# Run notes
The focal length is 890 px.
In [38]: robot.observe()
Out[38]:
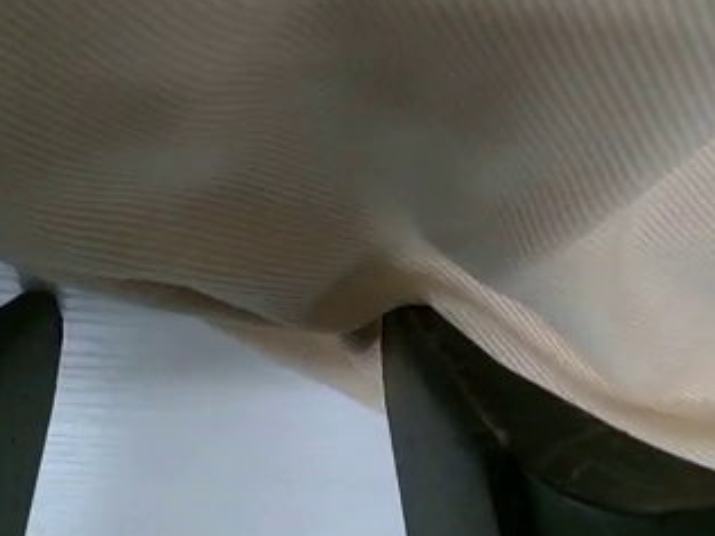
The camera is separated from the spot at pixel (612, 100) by 9.7 centimeters.
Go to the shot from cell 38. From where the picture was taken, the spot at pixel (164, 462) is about 19.3 centimeters away.
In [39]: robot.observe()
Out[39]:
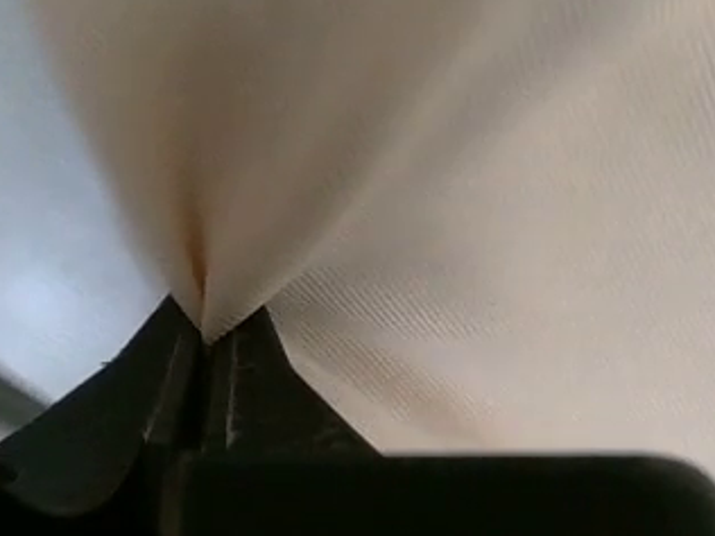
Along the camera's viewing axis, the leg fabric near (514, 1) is 10.9 centimeters out.
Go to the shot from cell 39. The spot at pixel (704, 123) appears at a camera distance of 11.9 centimeters.
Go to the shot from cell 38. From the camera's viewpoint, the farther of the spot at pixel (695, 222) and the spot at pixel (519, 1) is the spot at pixel (695, 222).
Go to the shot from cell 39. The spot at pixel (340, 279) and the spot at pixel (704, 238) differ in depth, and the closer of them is the spot at pixel (704, 238).
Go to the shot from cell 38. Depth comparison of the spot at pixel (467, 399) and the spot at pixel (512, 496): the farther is the spot at pixel (467, 399).
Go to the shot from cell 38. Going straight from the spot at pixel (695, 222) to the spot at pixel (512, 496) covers 7.5 centimeters.
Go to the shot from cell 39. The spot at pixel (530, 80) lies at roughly 11.7 centimeters from the camera.
